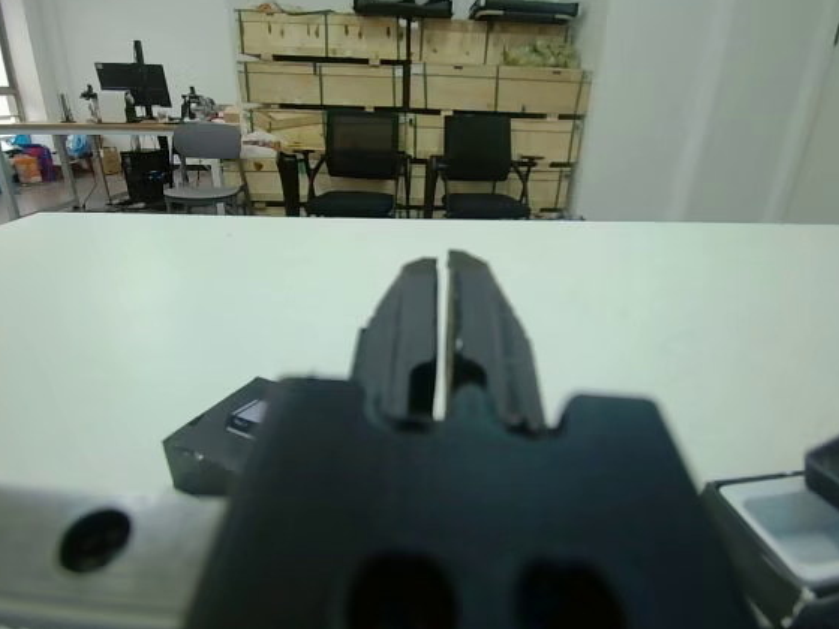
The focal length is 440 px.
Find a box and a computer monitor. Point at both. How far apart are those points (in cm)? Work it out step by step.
Box: pixel (814, 565), depth ≈ 14.2 cm
Computer monitor: pixel (144, 78), depth ≈ 291.3 cm
Gap across the image ≈ 263.5 cm
Depth gap = 291.3 − 14.2 = 277.1 cm
Distance = √(gap across the image² + depth gap²) = √(263.5² + 277.1²) = 382.4 cm
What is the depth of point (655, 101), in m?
2.430
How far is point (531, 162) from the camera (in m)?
2.727
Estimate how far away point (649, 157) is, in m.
2.528
